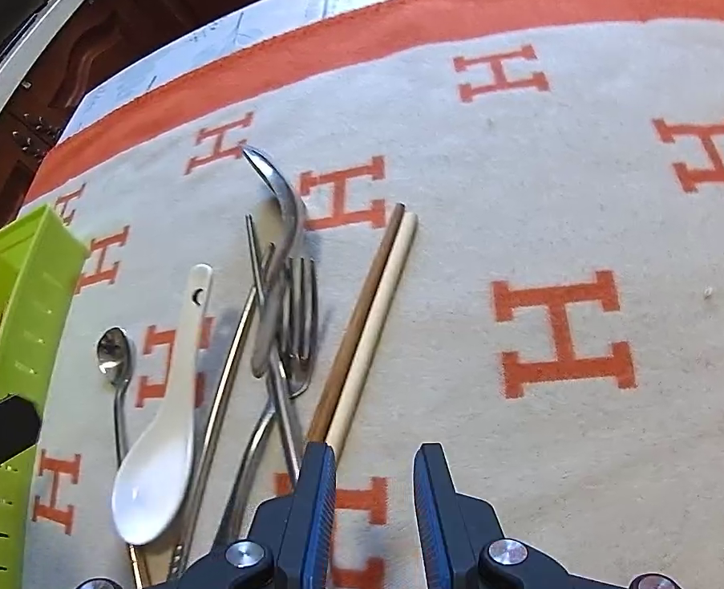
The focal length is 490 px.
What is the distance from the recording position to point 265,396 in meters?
0.196

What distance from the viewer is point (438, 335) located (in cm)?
18.0

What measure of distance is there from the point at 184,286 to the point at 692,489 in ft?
0.798

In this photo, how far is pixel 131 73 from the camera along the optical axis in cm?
46.2

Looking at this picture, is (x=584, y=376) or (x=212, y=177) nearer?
(x=584, y=376)

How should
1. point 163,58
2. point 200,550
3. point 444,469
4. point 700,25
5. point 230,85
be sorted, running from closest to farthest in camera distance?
point 444,469 < point 200,550 < point 700,25 < point 230,85 < point 163,58

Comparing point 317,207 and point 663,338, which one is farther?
point 317,207

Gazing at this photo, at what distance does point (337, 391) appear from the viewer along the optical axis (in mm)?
181

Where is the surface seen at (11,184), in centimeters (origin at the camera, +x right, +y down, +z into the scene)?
(-46.5, -15.9, 52.4)

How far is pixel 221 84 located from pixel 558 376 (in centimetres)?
31.4

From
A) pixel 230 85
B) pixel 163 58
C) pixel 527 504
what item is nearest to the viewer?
pixel 527 504

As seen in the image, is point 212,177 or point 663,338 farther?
point 212,177

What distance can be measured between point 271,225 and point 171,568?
16.7 centimetres

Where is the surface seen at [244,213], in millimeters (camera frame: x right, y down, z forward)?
(-62, -44, 254)

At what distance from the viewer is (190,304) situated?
208mm

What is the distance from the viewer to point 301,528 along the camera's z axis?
0.275 feet

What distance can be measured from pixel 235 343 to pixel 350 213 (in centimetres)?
7.8

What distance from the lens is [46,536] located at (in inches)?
8.30

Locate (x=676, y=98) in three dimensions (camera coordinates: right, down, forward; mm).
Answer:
(148, -98, 187)

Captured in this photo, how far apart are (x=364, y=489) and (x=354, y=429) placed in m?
0.022

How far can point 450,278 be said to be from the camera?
0.189 metres

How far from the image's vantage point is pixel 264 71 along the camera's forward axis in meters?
0.322
